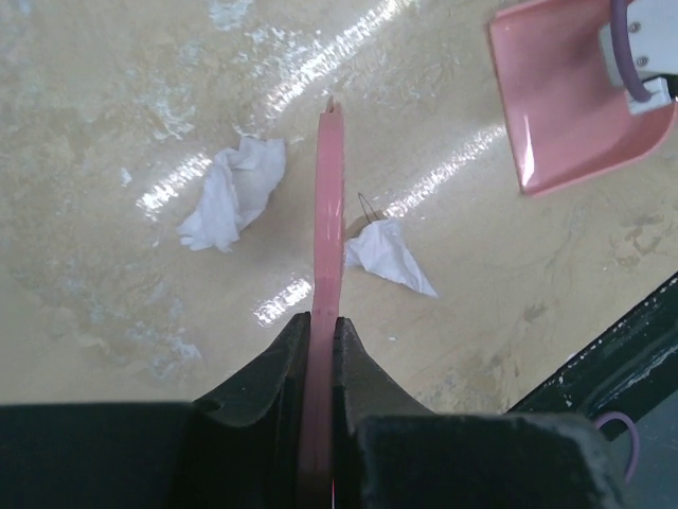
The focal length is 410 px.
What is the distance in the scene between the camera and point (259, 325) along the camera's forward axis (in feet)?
1.109

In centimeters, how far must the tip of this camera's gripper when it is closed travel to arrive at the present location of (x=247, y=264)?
19.0

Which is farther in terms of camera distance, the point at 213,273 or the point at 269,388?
the point at 213,273

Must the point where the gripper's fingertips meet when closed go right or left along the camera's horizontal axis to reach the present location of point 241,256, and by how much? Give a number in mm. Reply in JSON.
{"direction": "left", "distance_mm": 73}

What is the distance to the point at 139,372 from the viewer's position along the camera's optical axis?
12.98 inches

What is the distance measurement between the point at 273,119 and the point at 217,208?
7.9 cm

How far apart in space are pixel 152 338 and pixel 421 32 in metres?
0.313

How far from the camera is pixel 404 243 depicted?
0.330 meters

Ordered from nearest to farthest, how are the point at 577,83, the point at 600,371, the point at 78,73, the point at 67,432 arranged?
the point at 67,432, the point at 78,73, the point at 577,83, the point at 600,371

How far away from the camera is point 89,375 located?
323mm

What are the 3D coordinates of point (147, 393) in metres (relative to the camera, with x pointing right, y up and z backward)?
(-0.162, -0.111, -0.335)

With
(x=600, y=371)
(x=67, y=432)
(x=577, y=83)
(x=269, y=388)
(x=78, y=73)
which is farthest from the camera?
(x=600, y=371)

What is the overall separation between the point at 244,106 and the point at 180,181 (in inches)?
2.82

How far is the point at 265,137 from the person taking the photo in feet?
0.997

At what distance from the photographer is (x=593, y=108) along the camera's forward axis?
34.4 cm

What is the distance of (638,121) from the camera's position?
353 millimetres

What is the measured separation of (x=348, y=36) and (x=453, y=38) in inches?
3.22

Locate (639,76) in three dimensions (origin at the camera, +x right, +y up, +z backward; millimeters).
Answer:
(178, 109, -247)

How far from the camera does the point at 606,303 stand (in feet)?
1.300

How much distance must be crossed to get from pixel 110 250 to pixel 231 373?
135mm

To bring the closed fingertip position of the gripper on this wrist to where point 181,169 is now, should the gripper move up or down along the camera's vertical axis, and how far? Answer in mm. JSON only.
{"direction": "up", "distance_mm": 89}

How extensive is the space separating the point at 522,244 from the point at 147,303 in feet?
1.039

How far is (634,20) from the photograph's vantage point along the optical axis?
0.239 metres

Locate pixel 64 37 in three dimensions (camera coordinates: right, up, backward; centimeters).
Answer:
(-18.4, 14.3, -26.6)

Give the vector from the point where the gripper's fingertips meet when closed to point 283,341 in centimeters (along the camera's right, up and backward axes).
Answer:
(-0.9, 0.1, 3.4)

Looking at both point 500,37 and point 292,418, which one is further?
point 500,37

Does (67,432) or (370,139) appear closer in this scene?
(67,432)
